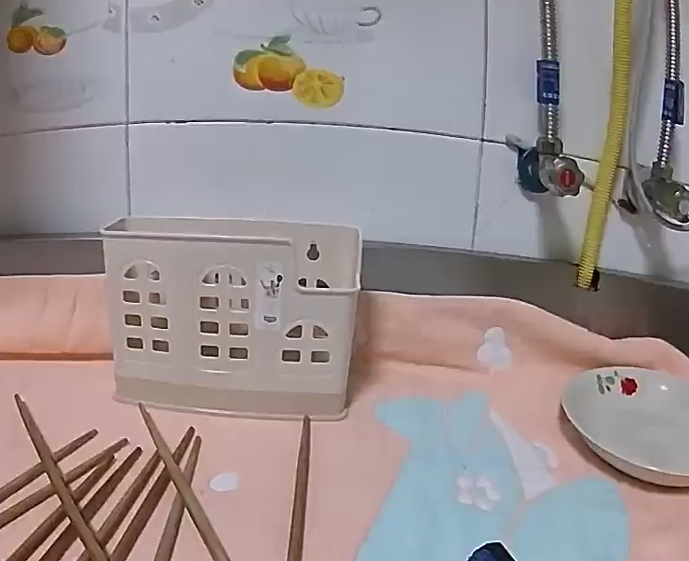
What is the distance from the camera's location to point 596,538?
0.325 meters

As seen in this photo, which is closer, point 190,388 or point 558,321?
point 190,388

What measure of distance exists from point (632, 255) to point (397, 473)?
0.371m

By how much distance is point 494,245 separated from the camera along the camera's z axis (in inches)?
21.98

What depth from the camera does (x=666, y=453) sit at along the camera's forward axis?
415 mm

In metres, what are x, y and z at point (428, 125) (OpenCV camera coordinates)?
(0.082, -0.146, 0.524)

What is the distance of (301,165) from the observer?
0.527 meters

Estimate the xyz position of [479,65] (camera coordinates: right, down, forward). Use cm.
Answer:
(13.3, -20.5, 51.1)

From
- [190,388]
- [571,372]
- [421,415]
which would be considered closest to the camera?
[190,388]

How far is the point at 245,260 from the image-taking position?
40.2 cm

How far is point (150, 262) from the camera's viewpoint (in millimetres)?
403

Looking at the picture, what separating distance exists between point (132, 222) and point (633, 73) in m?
0.487

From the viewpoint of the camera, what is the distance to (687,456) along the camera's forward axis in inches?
15.98

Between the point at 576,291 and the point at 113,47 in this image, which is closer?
the point at 113,47

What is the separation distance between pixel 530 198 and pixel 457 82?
0.130 m

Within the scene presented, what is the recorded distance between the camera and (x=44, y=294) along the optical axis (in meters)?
0.495

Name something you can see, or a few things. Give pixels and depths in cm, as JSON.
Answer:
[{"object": "white dish", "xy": [657, 436], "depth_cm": 44.1}]

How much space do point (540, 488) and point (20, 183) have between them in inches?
21.38
